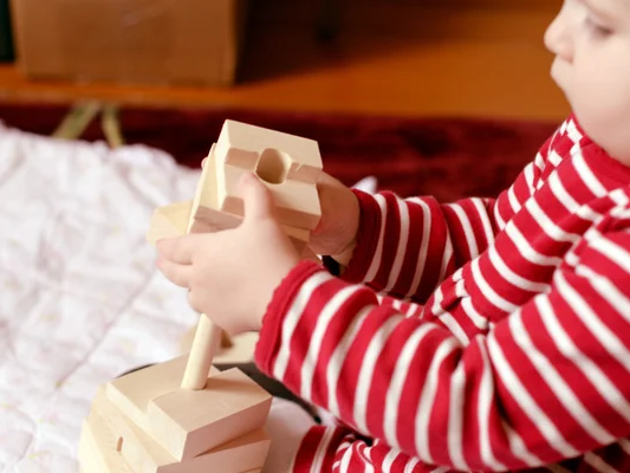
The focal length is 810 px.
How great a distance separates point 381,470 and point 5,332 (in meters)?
0.43

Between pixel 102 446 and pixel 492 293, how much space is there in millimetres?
296

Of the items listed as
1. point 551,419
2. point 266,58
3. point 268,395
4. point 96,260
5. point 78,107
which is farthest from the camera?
point 266,58

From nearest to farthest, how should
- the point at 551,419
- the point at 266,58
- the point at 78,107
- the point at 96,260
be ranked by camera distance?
the point at 551,419, the point at 96,260, the point at 78,107, the point at 266,58

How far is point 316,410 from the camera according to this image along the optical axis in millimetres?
717

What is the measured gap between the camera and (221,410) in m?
0.56

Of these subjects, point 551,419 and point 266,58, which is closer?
point 551,419

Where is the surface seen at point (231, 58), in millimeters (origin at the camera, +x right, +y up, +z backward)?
(-161, 341, -1545)

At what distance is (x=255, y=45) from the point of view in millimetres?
1783

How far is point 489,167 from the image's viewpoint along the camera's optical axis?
128 cm

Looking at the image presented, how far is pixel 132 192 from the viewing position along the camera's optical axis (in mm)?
1027

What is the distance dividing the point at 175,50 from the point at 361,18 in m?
0.58

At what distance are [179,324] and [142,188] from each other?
28 cm

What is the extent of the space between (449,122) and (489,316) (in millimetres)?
967

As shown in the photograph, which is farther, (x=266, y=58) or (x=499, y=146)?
(x=266, y=58)

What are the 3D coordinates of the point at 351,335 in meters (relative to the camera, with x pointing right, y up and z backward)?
(0.02, -0.05, -0.45)

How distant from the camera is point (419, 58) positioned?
1.81m

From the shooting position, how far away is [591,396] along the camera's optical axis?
1.37 feet

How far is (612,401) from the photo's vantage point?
0.42 m

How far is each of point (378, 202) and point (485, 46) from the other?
1.39 m

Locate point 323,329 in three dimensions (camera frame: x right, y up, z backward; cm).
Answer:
(0, -5, -44)

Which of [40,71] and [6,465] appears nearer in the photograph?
[6,465]

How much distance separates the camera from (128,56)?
5.01 ft
